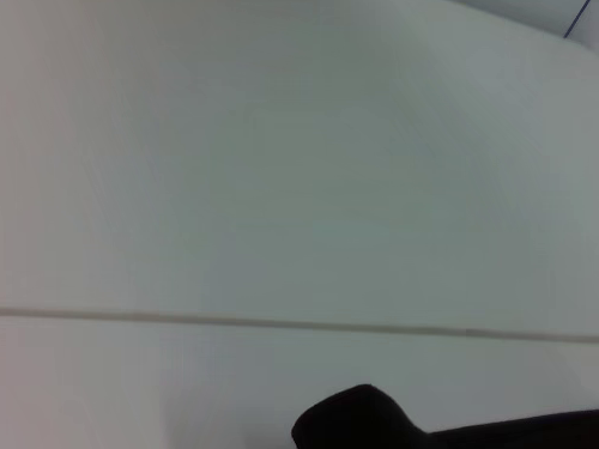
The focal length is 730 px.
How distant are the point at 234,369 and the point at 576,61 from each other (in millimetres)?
819

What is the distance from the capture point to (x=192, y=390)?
27.6 cm

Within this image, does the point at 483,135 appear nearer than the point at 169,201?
No

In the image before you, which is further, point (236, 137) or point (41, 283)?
point (236, 137)

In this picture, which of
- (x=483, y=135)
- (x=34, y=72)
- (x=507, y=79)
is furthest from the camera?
(x=507, y=79)

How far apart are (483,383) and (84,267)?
19.2 centimetres

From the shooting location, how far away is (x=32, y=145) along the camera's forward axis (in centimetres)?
35.5

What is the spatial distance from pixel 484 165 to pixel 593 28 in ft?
1.94

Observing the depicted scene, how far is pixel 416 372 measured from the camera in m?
0.34

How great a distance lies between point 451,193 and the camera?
50.2cm

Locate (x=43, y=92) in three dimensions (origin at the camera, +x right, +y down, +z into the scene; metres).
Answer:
(-0.137, -0.071, 0.395)

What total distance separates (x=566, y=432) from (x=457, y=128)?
322 mm

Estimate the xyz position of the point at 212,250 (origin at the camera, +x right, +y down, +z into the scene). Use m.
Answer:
(-0.041, 0.013, 0.347)

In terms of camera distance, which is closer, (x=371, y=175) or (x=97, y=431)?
(x=97, y=431)

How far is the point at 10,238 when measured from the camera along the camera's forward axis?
30.0cm

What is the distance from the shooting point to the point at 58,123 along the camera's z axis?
378 millimetres

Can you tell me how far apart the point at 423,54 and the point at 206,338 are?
1.656ft

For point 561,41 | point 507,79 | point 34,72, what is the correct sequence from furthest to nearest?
point 561,41, point 507,79, point 34,72

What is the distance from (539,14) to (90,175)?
0.85 metres

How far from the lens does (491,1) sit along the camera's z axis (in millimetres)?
1003

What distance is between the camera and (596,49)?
103.3 cm

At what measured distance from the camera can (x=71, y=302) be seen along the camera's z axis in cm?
28.6

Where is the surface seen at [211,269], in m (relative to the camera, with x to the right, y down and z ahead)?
(-0.040, 0.021, 0.335)
